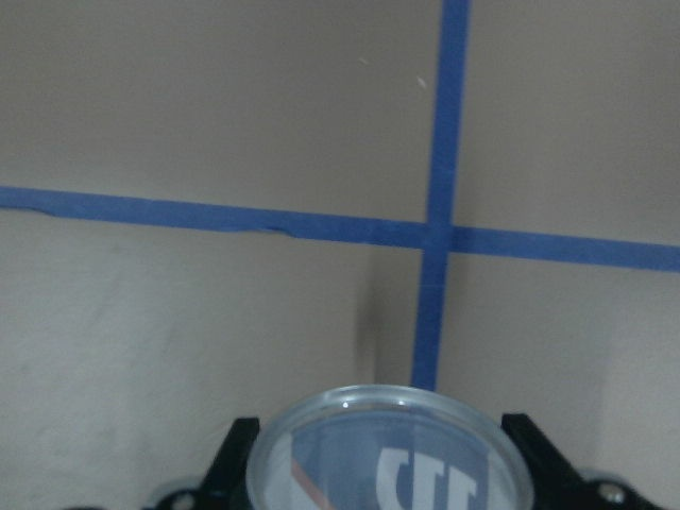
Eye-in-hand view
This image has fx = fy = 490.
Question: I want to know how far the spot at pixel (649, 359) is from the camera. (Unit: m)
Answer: That's 0.192 m.

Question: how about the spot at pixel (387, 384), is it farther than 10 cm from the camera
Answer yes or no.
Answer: Yes

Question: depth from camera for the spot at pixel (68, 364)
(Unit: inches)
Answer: About 7.8 in.

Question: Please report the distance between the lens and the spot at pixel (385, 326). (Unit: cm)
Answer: It's about 19.4 cm away.

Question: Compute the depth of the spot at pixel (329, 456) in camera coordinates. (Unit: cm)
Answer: That's 15.5 cm.

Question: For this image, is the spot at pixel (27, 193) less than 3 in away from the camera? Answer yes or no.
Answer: No

